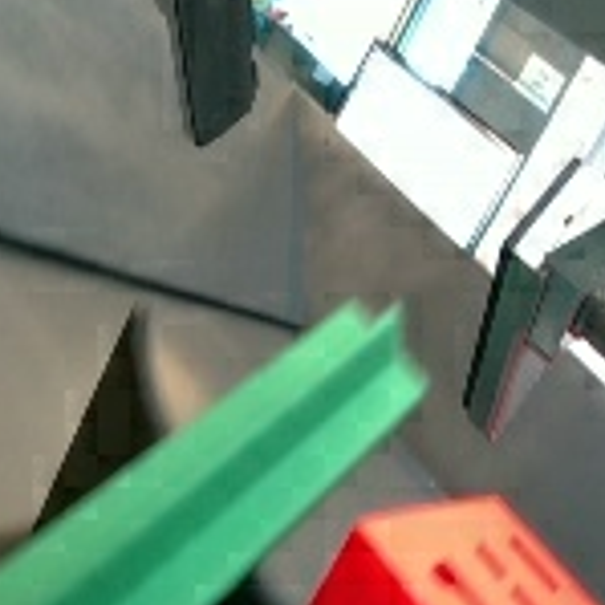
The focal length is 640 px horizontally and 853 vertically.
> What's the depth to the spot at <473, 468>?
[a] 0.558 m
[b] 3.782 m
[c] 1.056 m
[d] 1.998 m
a
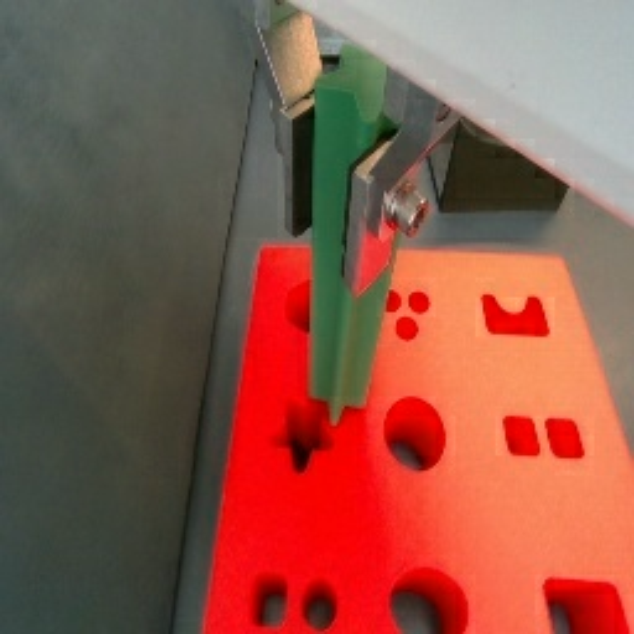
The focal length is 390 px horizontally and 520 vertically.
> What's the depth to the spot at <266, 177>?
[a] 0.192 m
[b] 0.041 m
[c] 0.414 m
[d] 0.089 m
c
